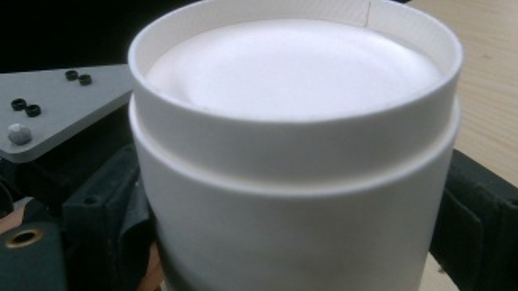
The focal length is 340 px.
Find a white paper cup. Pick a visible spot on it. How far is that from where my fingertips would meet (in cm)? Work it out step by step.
Where the fingertips would meet: pixel (277, 160), depth ≈ 11.2 cm
White paper cup: pixel (294, 197), depth ≈ 4.9 cm
Forward = object depth - fingertip depth = 4.9 - 11.2 = -6.3 cm
Right of the fingertips ≈ -0.3 cm
Down from the fingertips ≈ 0.1 cm
Distance = √(forward² + right² + down²) = √((-6.3)² + (-0.3)² + 0.1²) = 6.3 cm
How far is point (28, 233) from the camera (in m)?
0.064
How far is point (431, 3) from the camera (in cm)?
49.2
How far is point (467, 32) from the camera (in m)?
0.406
